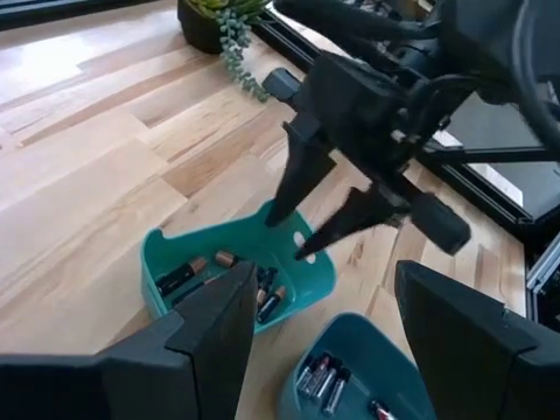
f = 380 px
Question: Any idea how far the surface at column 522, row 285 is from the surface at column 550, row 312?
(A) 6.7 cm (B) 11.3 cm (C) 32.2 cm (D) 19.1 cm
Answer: D

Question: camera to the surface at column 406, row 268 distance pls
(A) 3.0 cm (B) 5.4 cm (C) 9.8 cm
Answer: C

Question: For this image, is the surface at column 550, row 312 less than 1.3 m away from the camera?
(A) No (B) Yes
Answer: B

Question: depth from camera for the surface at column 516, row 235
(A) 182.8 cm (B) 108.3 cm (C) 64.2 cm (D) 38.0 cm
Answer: C

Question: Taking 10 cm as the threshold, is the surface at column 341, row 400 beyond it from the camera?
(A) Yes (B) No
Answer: A

